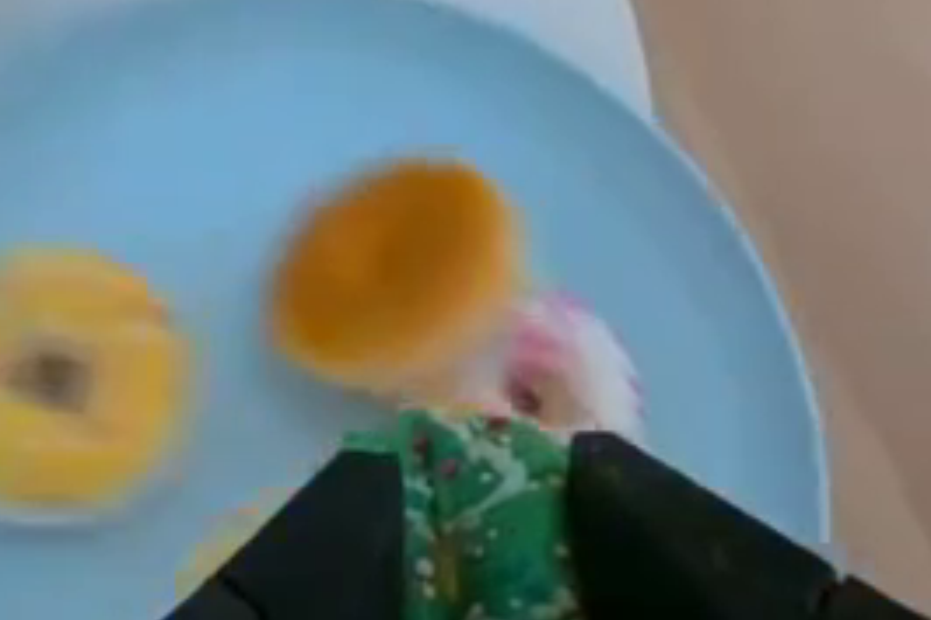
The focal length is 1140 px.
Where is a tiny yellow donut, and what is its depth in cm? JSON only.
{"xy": [47, 352], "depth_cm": 19.5}
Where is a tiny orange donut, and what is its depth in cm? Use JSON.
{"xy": [397, 281], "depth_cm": 21.4}
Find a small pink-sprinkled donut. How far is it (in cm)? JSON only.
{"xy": [561, 376], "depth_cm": 20.6}
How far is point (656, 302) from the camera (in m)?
0.250
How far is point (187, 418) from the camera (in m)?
0.209
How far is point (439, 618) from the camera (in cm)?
9.5
